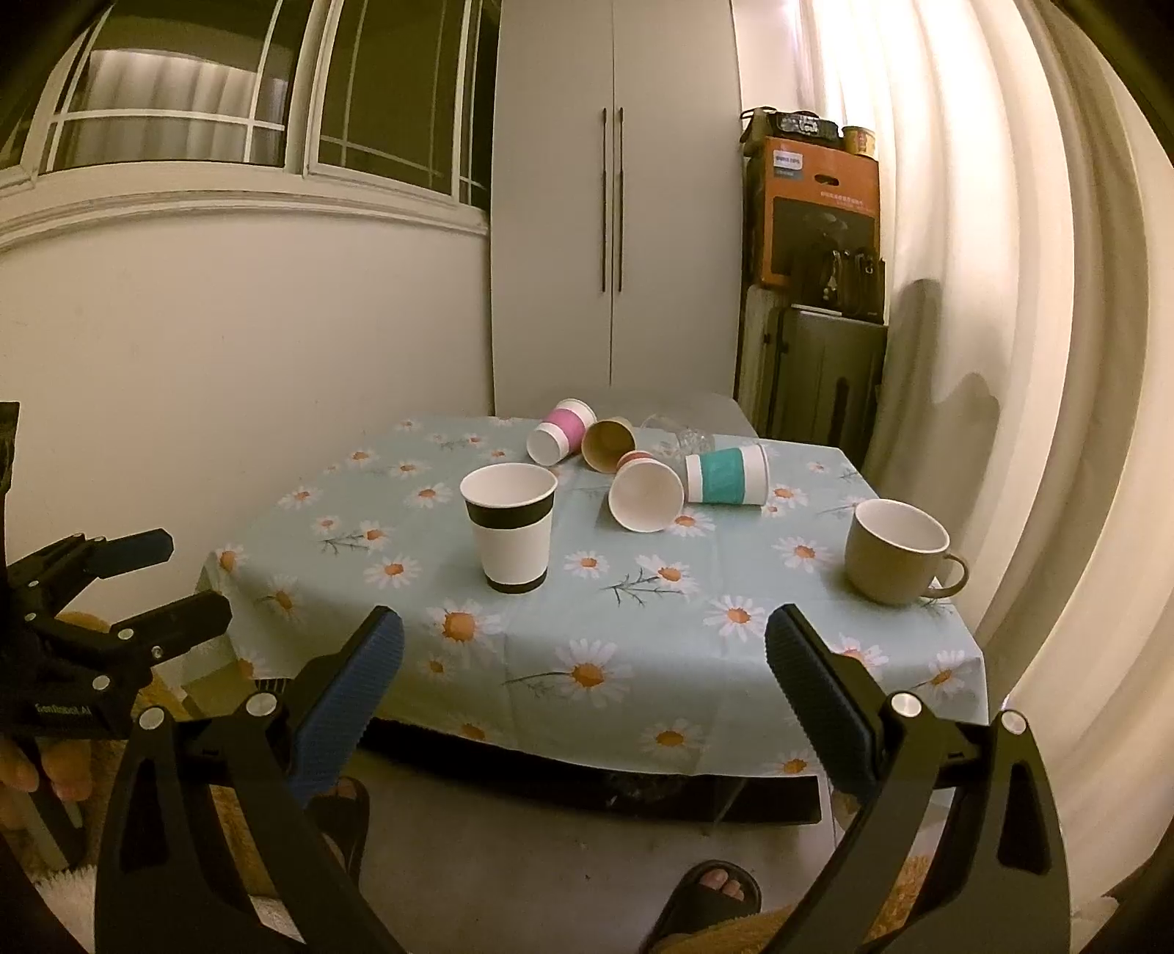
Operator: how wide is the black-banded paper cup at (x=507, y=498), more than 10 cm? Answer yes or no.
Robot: No
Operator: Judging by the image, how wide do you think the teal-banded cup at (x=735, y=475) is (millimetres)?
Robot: Somewhere near 60 mm.
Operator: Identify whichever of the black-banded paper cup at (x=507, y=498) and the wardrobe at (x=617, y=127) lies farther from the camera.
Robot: The more distant is the wardrobe.
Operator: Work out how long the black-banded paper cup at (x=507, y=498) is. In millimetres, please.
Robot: Maybe 106 mm.
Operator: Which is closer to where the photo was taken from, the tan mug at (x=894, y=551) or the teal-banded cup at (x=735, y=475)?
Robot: the tan mug
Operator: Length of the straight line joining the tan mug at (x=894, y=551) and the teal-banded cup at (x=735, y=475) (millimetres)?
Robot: Roughly 204 mm in a straight line.
